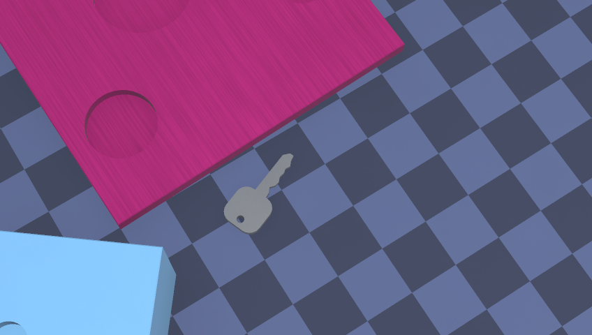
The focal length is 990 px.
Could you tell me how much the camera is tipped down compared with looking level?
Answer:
~72°
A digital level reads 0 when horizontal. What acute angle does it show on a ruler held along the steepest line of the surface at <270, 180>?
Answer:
~0°
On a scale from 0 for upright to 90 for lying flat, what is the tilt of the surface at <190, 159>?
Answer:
~90°
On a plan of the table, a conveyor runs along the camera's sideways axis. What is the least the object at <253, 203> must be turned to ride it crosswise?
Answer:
~35°
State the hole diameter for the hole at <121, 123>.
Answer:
~4cm
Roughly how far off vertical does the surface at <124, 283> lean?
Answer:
~90°
